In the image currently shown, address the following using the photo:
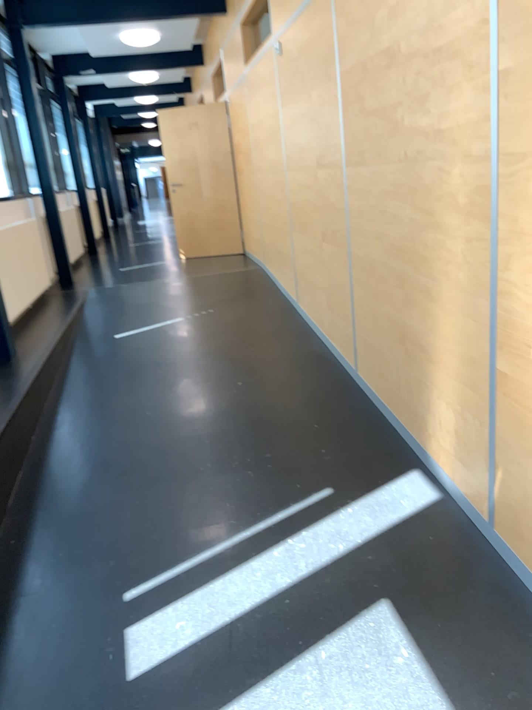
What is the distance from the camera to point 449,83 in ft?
7.08

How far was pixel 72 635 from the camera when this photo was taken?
2115mm

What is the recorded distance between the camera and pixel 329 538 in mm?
2482

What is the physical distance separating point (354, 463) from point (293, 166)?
250cm

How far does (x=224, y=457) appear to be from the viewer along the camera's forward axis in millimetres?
3135

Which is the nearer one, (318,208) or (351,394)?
(351,394)

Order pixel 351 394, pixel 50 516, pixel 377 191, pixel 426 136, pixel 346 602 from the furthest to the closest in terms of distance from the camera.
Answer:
pixel 351 394 > pixel 377 191 > pixel 50 516 > pixel 426 136 > pixel 346 602

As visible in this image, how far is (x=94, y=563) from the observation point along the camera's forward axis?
2.45m

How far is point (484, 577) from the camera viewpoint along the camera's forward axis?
7.17ft

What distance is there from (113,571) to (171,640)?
46 cm

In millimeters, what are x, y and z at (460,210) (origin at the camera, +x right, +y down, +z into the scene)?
(724, -505, 2203)

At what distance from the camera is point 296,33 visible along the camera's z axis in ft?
13.1

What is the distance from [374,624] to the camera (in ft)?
6.66

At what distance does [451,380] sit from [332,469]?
0.80 metres

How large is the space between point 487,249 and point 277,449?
158 centimetres

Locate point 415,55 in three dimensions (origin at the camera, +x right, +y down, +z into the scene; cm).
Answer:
(61, -117, 239)

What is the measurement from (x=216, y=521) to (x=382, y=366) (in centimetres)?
128

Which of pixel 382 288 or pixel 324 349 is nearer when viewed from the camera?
pixel 382 288

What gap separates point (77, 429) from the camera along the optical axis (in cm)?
356

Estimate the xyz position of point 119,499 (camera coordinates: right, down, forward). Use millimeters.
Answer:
(-702, 732, 2863)

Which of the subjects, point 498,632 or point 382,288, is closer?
point 498,632

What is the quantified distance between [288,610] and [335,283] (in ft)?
7.55

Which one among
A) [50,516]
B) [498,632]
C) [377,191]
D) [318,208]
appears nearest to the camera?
[498,632]
